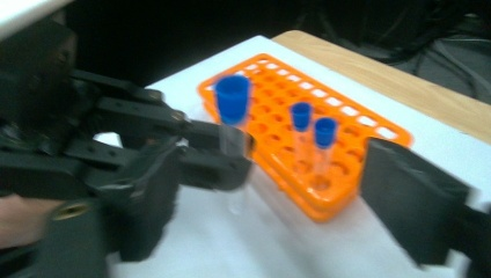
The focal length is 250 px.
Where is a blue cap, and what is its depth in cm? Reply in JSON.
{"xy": [300, 109], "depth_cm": 18.8}
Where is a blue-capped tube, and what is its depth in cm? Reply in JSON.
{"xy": [325, 124], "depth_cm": 17.2}
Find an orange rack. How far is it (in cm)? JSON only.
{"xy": [284, 87], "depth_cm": 33.0}
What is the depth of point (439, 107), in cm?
34.9
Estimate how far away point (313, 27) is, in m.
1.435
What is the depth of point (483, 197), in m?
0.235
